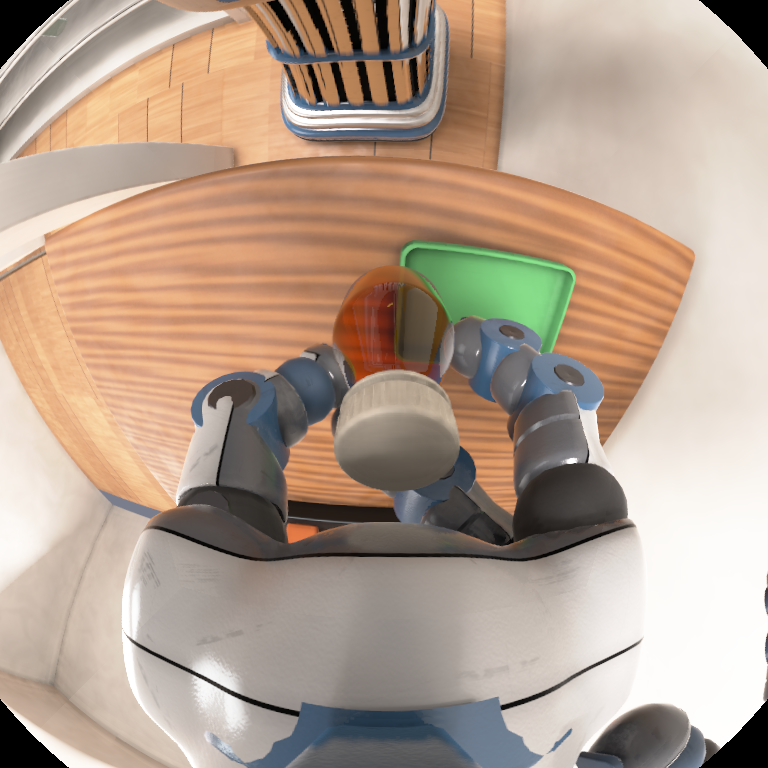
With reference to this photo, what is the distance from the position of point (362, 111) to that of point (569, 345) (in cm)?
74.7

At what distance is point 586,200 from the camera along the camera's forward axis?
0.16 meters

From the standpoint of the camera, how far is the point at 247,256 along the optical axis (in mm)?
191

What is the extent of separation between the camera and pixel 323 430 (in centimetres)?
30.1

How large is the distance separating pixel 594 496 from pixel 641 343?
30.0cm

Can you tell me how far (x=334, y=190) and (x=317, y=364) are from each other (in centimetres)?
13.8

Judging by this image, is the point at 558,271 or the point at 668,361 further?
the point at 668,361

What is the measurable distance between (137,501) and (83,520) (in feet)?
3.48

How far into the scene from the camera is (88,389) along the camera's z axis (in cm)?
140.4

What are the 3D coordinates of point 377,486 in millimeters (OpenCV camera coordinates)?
(-1, 23, 65)

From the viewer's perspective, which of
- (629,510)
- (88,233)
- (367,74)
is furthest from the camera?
(367,74)

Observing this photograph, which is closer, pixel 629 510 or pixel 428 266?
pixel 428 266

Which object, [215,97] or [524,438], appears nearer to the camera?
[524,438]

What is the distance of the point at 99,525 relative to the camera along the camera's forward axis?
2.37 m

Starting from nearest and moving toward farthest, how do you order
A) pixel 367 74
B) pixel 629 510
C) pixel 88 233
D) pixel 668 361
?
1. pixel 88 233
2. pixel 668 361
3. pixel 629 510
4. pixel 367 74

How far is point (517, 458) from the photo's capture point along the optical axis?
0.06 metres

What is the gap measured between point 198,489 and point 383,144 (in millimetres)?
1048

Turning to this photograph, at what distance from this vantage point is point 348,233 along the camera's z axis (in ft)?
0.60

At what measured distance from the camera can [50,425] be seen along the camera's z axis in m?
1.75

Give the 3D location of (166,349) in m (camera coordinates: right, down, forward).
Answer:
(-0.214, -0.034, 0.240)

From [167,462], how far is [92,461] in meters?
3.33

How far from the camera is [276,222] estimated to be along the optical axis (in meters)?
0.18

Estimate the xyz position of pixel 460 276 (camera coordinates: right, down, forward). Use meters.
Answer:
(0.054, -0.076, 0.199)
